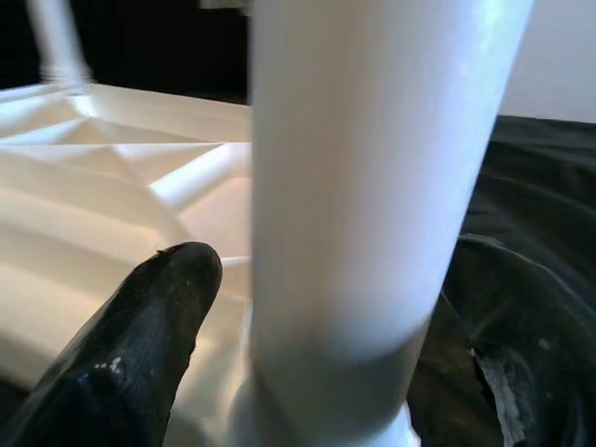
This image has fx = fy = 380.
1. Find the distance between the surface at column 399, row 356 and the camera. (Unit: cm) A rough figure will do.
7
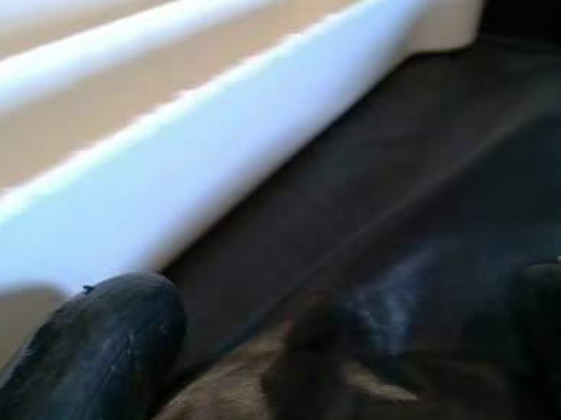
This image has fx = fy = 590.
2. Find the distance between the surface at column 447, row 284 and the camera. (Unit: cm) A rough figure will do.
11
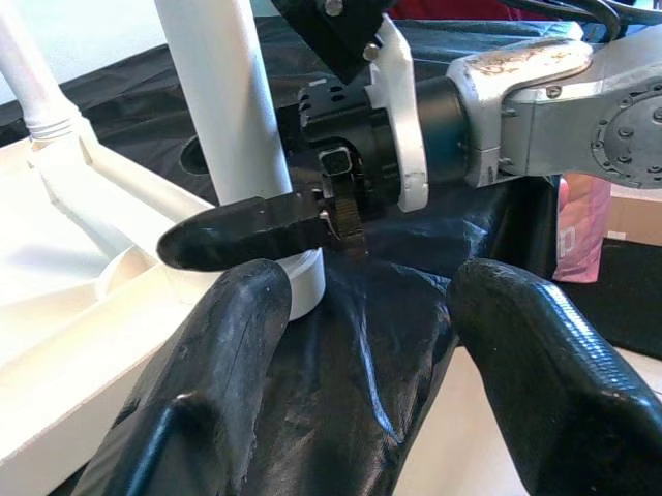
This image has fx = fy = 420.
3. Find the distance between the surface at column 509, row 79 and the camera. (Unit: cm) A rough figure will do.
17
